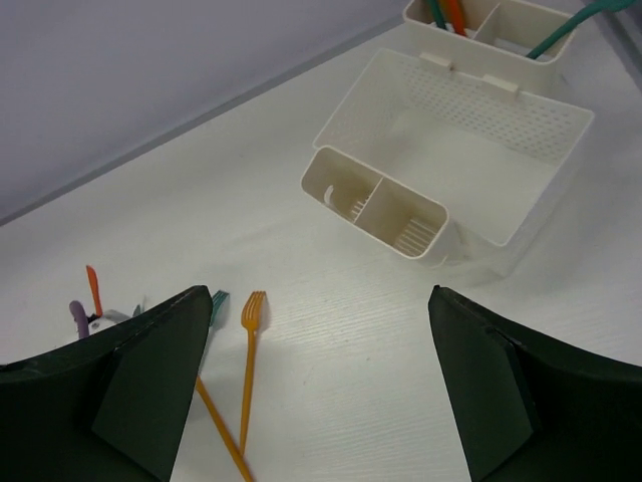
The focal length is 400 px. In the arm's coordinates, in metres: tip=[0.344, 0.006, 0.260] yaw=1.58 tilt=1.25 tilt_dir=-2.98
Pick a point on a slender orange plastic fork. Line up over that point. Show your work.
Slender orange plastic fork: at (251, 318)
Spot straight below the gripper: (436, 350)
Offset right in the picture: about -0.205 m
Offset up in the picture: about 0.043 m
Picture right, in the arm's axes = (cos(yaw), sin(yaw)) = (cos(1.58), sin(1.58)) = (-0.009, 1.000)
Picture up, in the arm's axes = (-sin(yaw), cos(yaw)) = (-1.000, -0.009)
Move = offset right * picture right + offset up * picture up = -0.205 * (-0.009, 1.000) + 0.043 * (-1.000, -0.009) = (-0.041, -0.205) m
Target = tip + move = (0.344, 0.006) + (-0.041, -0.205) = (0.303, -0.199) m
Distance to move = sqrt((-0.041)^2 + (-0.205)^2) = 0.209 m
Lined up before moving (within 0.02 m)? 0.209 >= 0.02, so no
